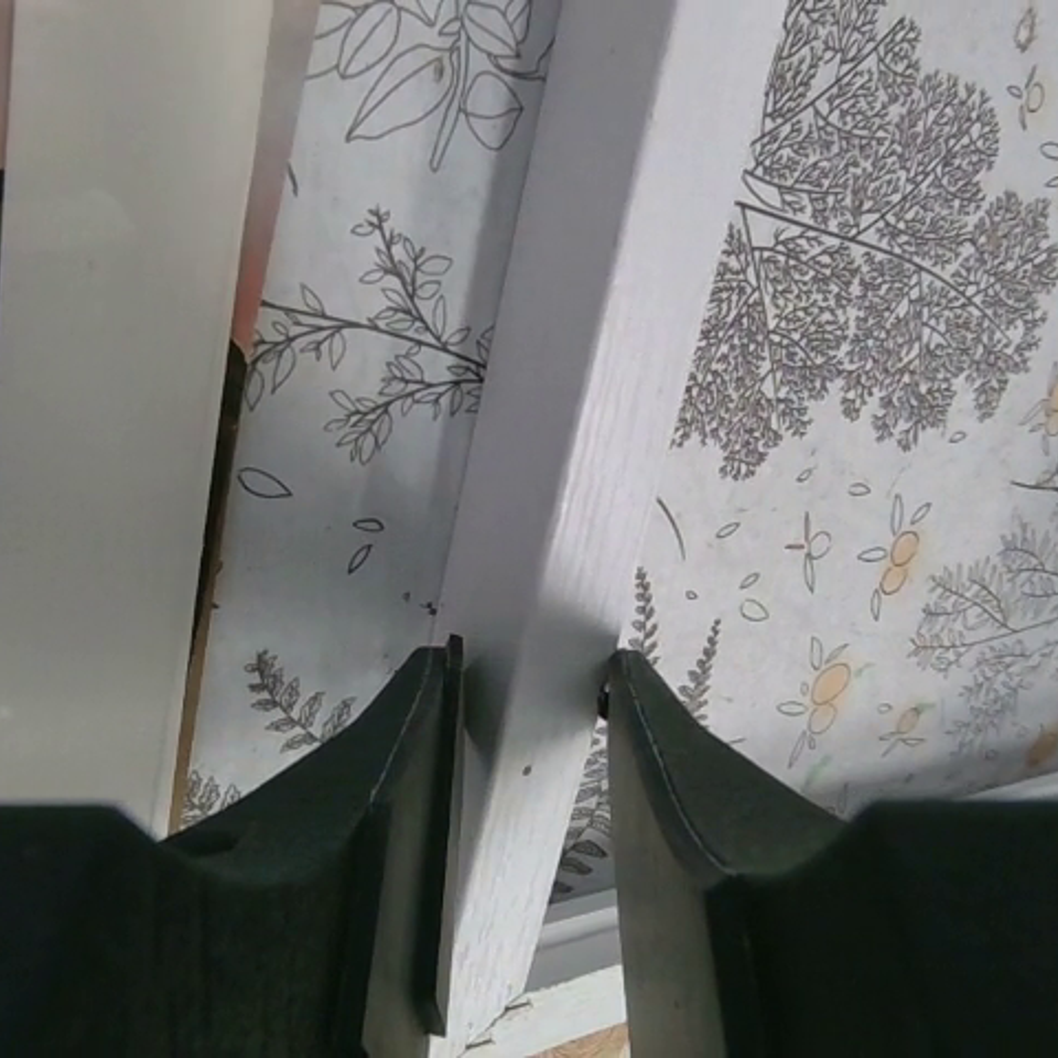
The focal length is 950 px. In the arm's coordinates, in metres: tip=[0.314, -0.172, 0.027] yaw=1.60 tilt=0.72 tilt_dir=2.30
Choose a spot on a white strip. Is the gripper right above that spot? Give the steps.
White strip: pixel (133, 122)
Spot straight below the gripper: (535, 658)
Gap right in the picture ≈ -0.044 m
Gap up in the picture ≈ 0.078 m
Picture right, in the arm's axes = (cos(yaw), sin(yaw)) = (cos(1.60), sin(1.60)) = (-0.029, 1.000)
Picture up, in the arm's axes = (-sin(yaw), cos(yaw)) = (-1.000, -0.029)
Move = gap right × picture right + gap up × picture up = -0.044 × (-0.029, 1.000) + 0.078 × (-1.000, -0.029) = (-0.077, -0.046) m
Goal = tip + move = (0.314, -0.172) + (-0.077, -0.046) = (0.237, -0.218) m
Length of the move = √((-0.077)² + (-0.046)²) = 0.090 m
Lined up (within 0.02 m)? 0.090 ≥ 0.02, so no
